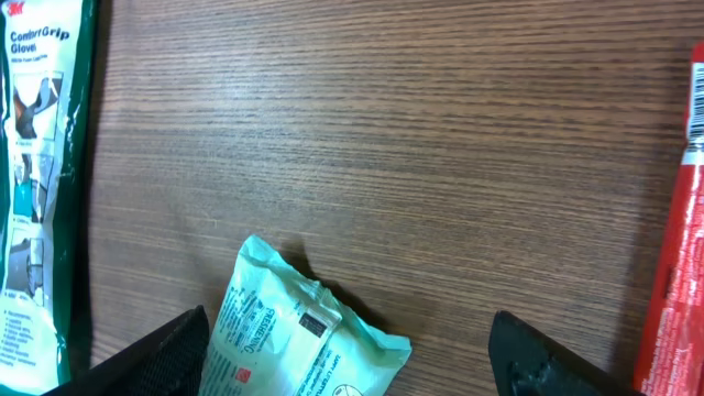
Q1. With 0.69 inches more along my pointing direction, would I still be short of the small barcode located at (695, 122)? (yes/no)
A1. yes

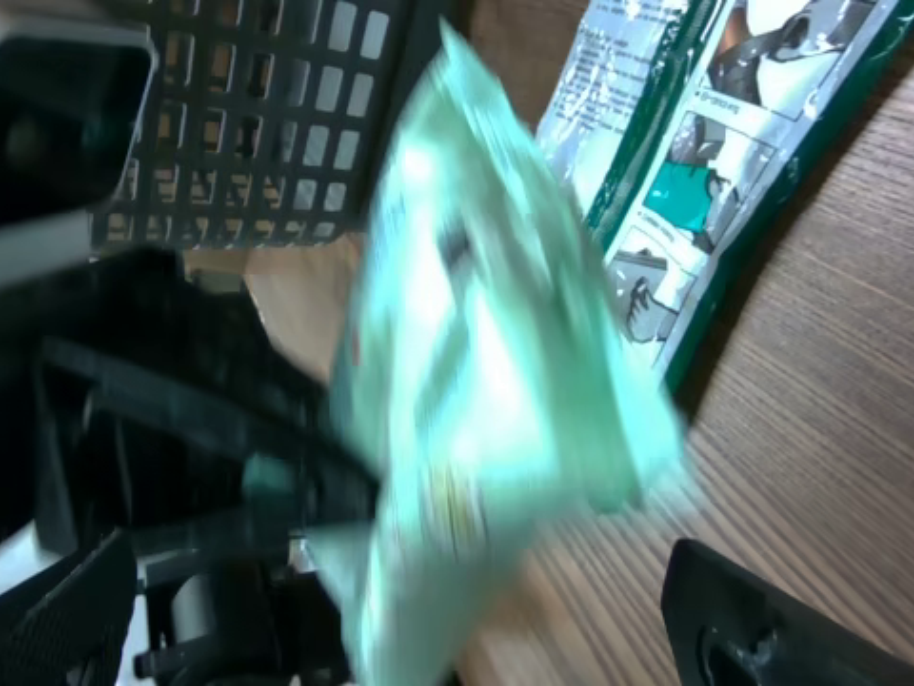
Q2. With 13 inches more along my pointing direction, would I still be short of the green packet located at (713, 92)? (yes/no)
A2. no

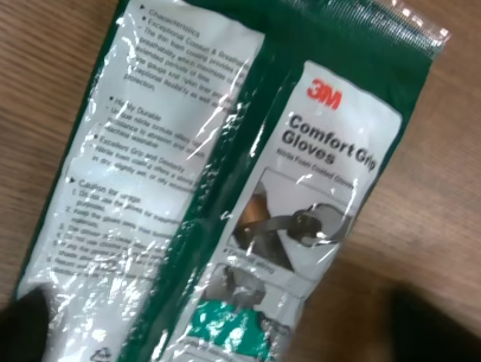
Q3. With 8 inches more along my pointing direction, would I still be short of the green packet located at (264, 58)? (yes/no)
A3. no

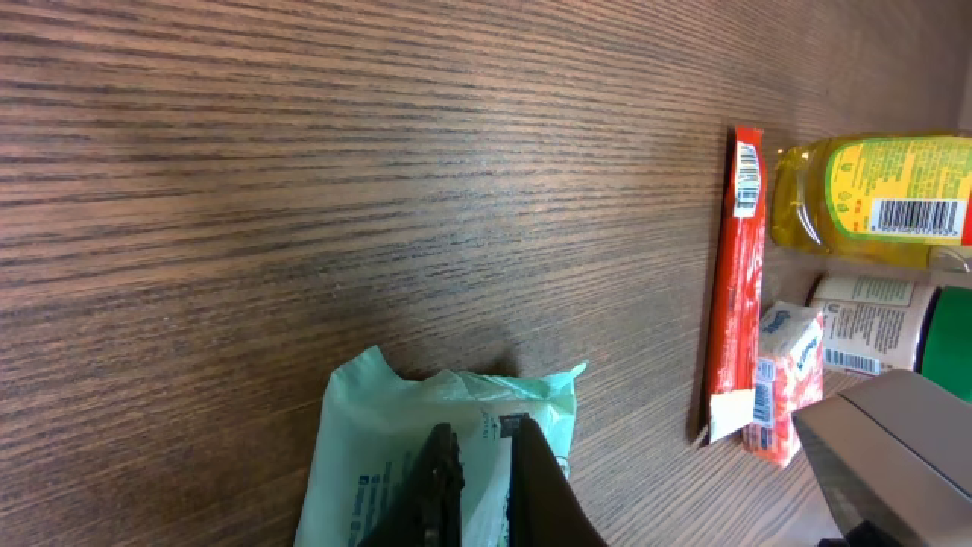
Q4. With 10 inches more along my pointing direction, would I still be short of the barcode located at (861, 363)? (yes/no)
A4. no

